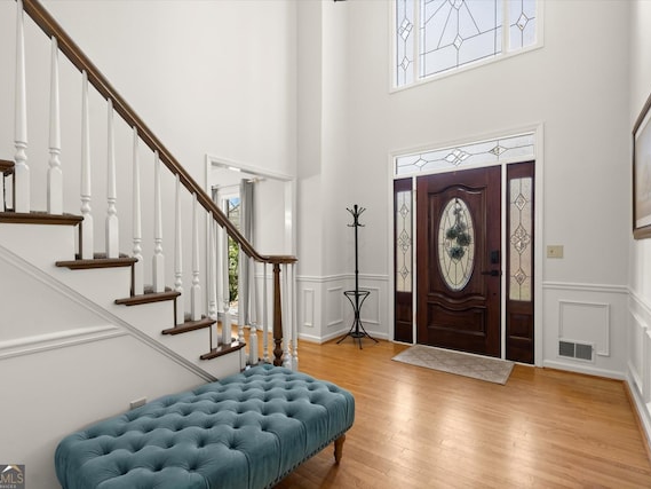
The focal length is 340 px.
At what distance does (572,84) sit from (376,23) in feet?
8.77

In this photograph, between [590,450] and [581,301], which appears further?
[581,301]

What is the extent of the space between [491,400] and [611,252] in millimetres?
1904

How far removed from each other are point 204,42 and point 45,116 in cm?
183

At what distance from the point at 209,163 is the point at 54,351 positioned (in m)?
2.50

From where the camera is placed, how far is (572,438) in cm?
238

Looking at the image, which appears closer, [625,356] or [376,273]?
[625,356]

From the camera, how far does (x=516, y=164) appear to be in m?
3.83

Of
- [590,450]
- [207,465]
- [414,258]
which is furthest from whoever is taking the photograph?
[414,258]

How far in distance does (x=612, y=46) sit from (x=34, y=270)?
194 inches

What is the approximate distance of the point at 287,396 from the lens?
195 cm

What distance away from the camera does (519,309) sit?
3.82 meters

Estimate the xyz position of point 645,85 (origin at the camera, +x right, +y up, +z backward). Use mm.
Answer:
(2387, 1186, -2597)

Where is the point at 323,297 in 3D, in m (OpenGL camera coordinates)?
(-0.03, -0.71, -4.60)

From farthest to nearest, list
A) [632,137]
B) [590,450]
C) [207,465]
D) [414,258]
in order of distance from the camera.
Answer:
[414,258] → [632,137] → [590,450] → [207,465]

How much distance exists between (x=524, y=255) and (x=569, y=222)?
20.8 inches

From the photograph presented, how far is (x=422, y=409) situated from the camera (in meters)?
2.78

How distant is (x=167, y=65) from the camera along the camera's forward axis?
328cm

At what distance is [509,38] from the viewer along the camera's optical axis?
3953 millimetres

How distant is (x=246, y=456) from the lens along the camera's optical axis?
1438 mm

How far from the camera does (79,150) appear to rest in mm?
2671

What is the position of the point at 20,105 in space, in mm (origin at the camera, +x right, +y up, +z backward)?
(-1361, 617, -1488)

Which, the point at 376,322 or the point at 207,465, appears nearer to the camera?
the point at 207,465
